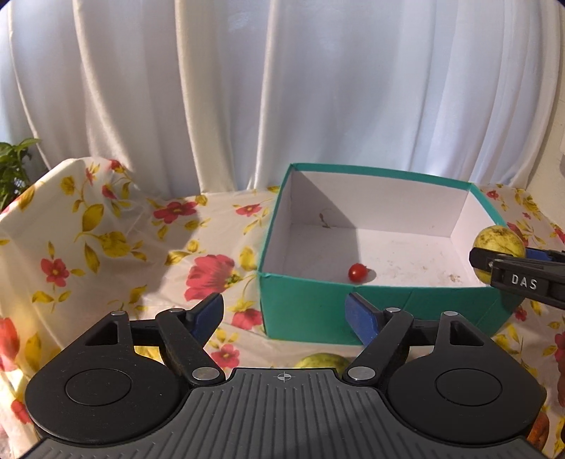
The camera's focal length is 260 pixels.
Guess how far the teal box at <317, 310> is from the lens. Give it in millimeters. 224 millimeters
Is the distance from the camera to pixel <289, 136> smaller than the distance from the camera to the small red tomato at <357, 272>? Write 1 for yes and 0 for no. 0
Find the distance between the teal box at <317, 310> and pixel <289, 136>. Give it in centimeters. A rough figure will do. 32 centimeters
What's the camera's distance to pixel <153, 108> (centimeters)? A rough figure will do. 41 centimeters
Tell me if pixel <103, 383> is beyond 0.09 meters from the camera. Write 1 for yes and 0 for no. 0
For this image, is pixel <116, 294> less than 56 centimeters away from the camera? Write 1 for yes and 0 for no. 1
